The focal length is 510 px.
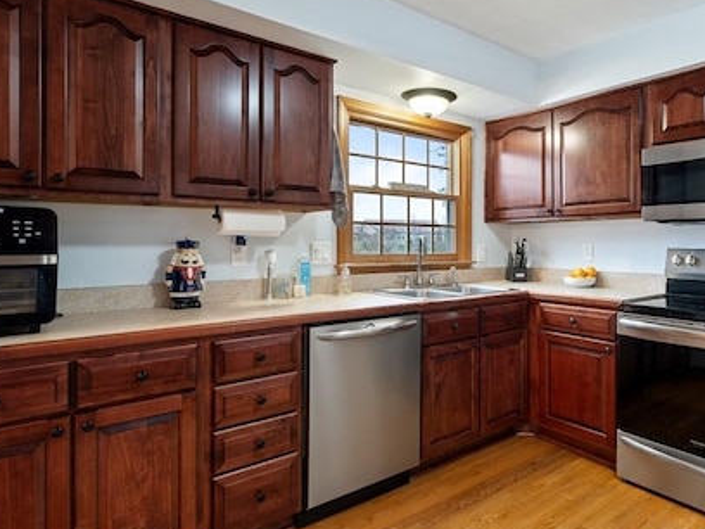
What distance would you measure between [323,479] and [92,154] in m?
1.59

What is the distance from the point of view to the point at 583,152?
9.61 ft

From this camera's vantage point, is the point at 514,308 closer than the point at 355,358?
No

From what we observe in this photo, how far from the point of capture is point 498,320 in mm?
2852

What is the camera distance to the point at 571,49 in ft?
9.55

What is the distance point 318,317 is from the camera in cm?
221

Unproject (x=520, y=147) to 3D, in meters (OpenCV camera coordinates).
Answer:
(1.17, -0.81, 3.34)

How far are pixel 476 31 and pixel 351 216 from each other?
129cm

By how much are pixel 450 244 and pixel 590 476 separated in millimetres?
1689

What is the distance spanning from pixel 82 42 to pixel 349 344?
1545 millimetres

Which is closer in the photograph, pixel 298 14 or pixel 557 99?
pixel 298 14

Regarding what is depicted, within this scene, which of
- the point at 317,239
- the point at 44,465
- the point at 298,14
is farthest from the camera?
the point at 317,239

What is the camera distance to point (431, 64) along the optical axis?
2.58 m

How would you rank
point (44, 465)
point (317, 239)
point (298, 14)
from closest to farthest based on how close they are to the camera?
point (44, 465), point (298, 14), point (317, 239)

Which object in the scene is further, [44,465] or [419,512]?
[419,512]

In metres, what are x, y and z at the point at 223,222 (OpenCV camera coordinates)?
(-0.58, -0.20, 2.41)

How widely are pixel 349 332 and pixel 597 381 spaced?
4.62 feet

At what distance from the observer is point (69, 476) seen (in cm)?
176

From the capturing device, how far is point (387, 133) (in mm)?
3244

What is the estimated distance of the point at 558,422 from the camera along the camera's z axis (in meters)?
2.86

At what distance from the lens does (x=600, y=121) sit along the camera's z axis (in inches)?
111

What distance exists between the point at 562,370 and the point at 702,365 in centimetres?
80

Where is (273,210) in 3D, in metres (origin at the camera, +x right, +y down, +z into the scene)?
(-0.39, -0.28, 2.63)
